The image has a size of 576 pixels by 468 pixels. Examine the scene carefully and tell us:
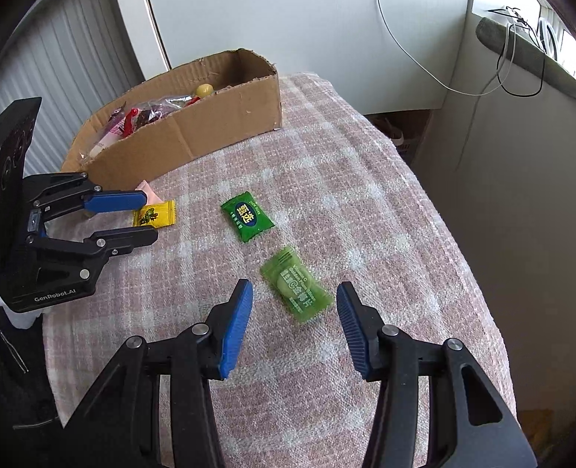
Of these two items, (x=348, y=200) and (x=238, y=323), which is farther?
(x=348, y=200)

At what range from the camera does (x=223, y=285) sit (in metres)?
0.146

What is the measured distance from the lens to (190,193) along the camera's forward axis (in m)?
0.189

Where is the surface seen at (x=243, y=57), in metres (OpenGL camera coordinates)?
(-0.065, 0.247, -0.244)

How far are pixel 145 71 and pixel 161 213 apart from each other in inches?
9.82

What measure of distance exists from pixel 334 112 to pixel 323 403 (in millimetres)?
267

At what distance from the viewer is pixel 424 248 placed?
0.144 metres

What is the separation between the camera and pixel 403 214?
0.521ft

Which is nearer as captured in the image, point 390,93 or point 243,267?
point 243,267

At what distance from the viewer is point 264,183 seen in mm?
186

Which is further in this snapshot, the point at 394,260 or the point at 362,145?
the point at 362,145

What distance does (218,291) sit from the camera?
0.144 metres

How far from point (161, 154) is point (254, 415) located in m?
0.220

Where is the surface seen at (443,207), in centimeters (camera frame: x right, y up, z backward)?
(46.8, 7.7, -56.8)

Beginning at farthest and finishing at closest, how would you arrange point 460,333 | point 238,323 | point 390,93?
point 390,93 > point 460,333 > point 238,323

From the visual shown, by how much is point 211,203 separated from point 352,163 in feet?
0.408

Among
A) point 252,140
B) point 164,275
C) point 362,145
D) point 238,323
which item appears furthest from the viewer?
point 252,140

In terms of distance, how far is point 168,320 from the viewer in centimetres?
13.5

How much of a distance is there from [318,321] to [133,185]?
21.3 cm

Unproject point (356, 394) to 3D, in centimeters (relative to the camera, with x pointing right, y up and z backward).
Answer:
(3.9, -9.4, -10.4)

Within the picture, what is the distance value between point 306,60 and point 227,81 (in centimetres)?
13.9

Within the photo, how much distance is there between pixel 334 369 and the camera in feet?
0.374

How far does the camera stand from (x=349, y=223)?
0.159m
